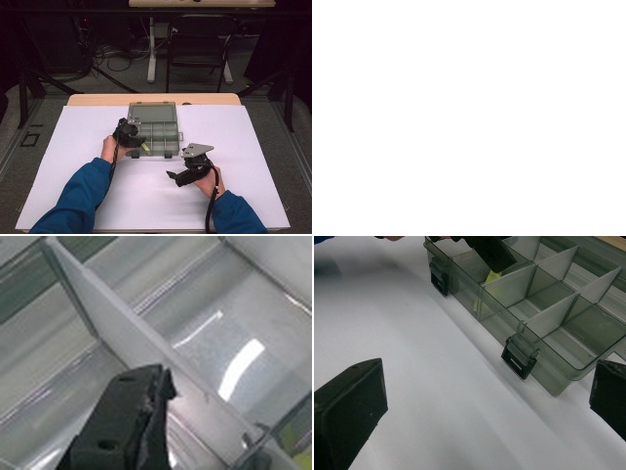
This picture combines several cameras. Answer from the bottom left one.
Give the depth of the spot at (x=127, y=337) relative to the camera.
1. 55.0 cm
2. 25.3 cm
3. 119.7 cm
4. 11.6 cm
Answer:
4
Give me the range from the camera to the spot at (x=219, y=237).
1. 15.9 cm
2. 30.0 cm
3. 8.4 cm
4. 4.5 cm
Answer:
1
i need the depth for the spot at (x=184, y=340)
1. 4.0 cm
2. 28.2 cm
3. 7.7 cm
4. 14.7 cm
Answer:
4
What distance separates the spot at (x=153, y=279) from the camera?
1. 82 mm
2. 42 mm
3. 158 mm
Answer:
3
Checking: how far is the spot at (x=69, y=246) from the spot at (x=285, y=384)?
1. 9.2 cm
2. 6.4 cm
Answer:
2
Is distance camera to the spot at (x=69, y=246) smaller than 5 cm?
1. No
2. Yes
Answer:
1
